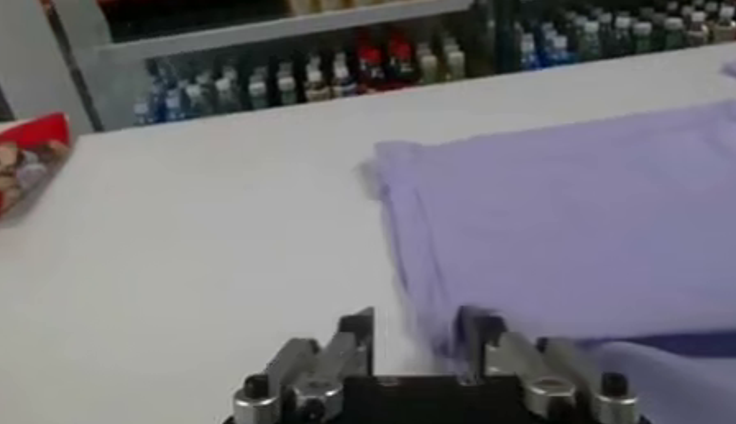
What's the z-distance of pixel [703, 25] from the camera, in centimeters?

132.7 centimeters

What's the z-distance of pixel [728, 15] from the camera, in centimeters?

132.0 centimeters

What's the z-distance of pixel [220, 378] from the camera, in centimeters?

27.5 centimeters

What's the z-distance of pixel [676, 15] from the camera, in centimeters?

138.2 centimeters

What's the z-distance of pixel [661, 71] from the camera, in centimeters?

50.7 centimeters

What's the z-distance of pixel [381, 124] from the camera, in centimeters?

49.3 centimeters

